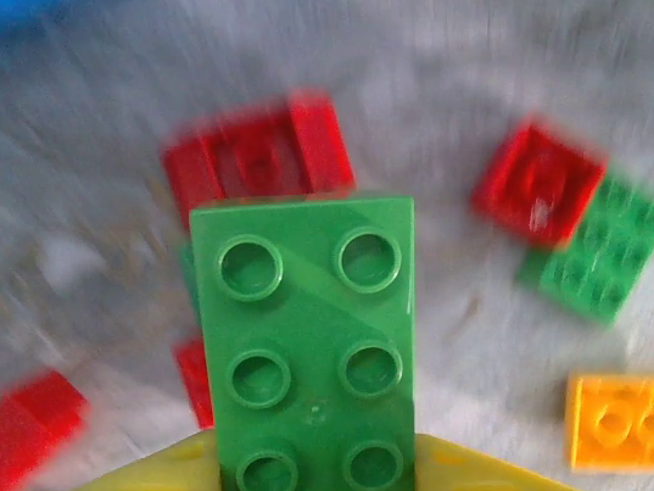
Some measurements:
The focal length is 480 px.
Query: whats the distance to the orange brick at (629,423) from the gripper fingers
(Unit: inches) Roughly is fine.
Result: 5 in
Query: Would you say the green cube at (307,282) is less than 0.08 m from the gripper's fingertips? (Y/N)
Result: Y
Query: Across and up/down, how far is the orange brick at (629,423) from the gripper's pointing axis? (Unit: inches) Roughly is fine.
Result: 4 in right, 2 in down
